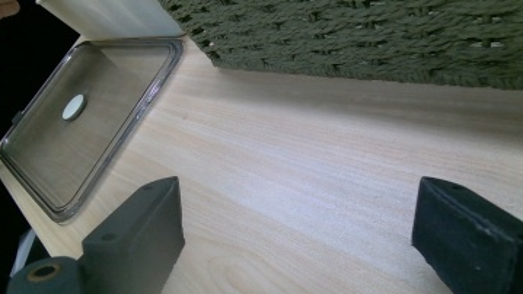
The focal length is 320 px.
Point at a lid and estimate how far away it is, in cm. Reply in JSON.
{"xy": [86, 109], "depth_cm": 35.9}
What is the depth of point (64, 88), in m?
0.44
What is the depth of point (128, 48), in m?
0.38
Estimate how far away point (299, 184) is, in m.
0.17
